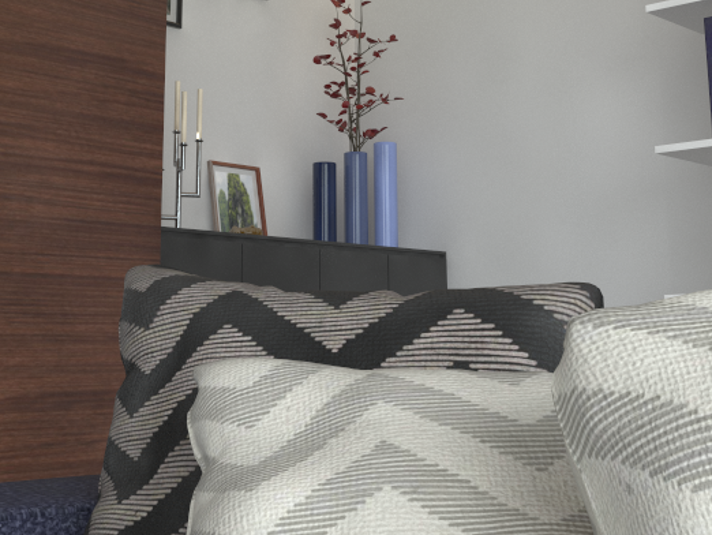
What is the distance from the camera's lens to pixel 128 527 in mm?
914

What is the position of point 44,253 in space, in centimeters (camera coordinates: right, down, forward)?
(-67, -3, 263)

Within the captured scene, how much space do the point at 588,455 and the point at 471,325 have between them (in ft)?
1.13

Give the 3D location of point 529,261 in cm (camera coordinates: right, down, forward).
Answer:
(51, -2, 355)

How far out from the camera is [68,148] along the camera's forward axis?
2.68 m

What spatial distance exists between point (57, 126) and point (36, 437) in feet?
2.18

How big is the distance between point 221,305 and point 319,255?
2325 millimetres

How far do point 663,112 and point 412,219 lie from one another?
3.03 ft

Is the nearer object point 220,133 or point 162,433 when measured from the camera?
point 162,433

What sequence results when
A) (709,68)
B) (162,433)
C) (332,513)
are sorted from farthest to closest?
(709,68) → (162,433) → (332,513)

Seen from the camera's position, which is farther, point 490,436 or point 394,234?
point 394,234

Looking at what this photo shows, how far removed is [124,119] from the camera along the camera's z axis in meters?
2.80

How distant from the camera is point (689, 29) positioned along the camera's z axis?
3.22 m

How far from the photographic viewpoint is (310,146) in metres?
3.88

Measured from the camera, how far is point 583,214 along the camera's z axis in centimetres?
344

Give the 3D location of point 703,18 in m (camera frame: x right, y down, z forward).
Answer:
(0.89, -0.63, 3.03)

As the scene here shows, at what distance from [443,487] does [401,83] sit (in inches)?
130

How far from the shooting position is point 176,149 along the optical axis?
10.6 feet

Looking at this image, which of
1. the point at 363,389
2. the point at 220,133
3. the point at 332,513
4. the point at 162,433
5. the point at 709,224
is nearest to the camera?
the point at 332,513

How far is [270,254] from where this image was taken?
10.4 feet

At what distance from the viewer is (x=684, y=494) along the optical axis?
544 mm

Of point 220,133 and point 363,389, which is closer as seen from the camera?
point 363,389

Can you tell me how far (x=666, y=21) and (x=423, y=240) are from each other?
1.04 m
